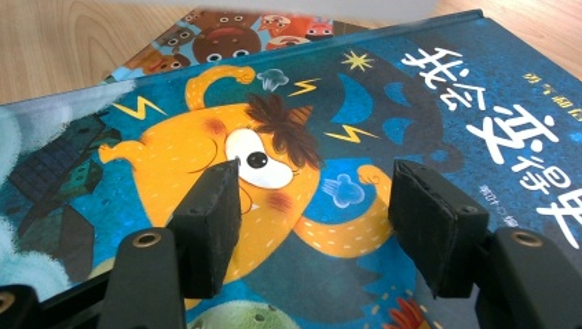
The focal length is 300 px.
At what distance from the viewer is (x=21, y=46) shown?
224 millimetres

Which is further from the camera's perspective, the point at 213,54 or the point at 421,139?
the point at 213,54

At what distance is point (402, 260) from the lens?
0.098 meters

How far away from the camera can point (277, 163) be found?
122 millimetres

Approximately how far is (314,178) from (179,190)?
52mm

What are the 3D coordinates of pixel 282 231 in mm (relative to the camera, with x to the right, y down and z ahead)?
(-3, 24, 105)

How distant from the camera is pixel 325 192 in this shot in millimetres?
114

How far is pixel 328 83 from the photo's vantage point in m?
0.151

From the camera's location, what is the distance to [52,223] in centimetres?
10.7

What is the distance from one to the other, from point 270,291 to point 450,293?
0.051 meters

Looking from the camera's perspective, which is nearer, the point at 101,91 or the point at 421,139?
the point at 421,139

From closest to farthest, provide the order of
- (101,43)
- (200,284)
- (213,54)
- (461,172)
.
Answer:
(200,284) → (461,172) → (213,54) → (101,43)

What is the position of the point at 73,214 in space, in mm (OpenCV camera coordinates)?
(-80, 18, 110)

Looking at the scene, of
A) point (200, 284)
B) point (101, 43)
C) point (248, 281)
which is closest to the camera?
point (200, 284)

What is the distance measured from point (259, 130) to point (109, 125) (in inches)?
2.70

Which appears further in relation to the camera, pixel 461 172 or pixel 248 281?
pixel 461 172

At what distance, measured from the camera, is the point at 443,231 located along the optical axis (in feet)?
0.220

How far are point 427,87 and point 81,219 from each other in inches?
6.33

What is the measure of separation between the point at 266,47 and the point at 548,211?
0.159 metres

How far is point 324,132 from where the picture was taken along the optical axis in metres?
0.131

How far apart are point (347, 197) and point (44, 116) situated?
144mm

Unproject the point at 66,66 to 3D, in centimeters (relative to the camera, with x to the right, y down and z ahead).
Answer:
(-15.7, -6.9, 20.8)

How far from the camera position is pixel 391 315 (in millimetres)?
89
